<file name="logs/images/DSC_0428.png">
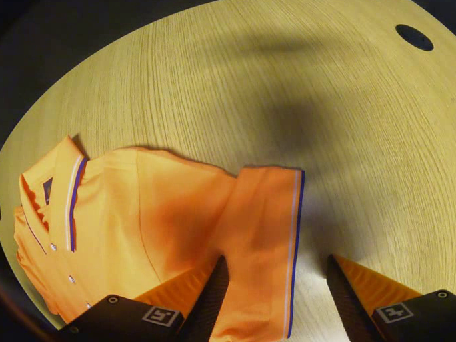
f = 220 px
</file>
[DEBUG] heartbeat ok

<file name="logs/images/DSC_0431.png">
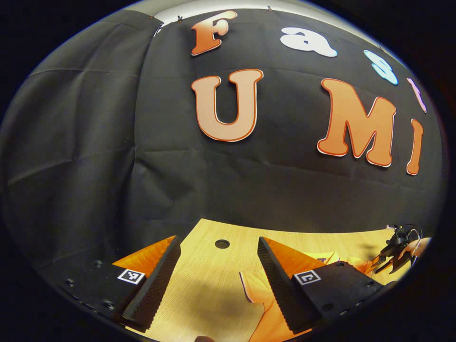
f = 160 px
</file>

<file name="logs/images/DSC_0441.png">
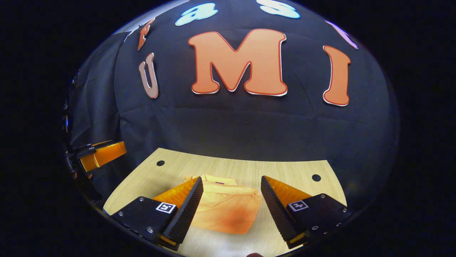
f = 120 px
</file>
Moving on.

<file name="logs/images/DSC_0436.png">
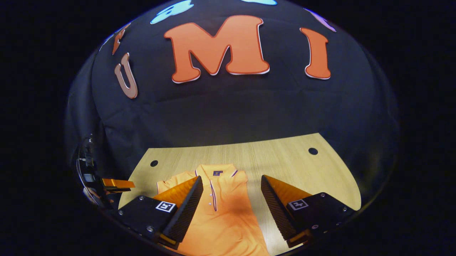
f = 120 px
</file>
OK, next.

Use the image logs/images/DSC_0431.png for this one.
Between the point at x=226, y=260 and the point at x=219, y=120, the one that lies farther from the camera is the point at x=219, y=120.
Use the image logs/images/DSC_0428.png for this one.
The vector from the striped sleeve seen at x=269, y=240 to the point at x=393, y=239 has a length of 93 mm.
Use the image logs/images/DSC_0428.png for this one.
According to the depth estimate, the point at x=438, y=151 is 111 mm from the camera.
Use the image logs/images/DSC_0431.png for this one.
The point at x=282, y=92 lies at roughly 417 mm from the camera.
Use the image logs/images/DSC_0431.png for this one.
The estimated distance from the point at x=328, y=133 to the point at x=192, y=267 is 643 mm.
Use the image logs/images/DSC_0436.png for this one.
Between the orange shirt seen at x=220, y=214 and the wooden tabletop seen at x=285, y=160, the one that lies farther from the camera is the wooden tabletop.
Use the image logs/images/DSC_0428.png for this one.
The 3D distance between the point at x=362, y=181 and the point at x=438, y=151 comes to 85 mm.
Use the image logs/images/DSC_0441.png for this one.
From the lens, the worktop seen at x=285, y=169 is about 490 mm away.
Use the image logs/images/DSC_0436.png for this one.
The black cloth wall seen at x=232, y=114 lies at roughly 480 mm from the camera.
